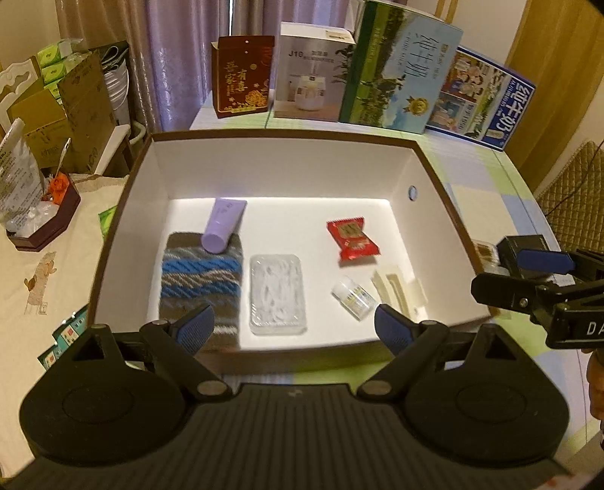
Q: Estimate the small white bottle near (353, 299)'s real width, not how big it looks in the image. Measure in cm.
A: approximately 3.0 centimetres
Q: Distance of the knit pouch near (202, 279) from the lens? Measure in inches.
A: approximately 11.4 inches
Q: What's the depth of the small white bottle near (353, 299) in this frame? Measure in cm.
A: approximately 29.5 centimetres
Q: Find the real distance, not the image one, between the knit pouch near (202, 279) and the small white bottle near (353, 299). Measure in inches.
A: approximately 6.5 inches
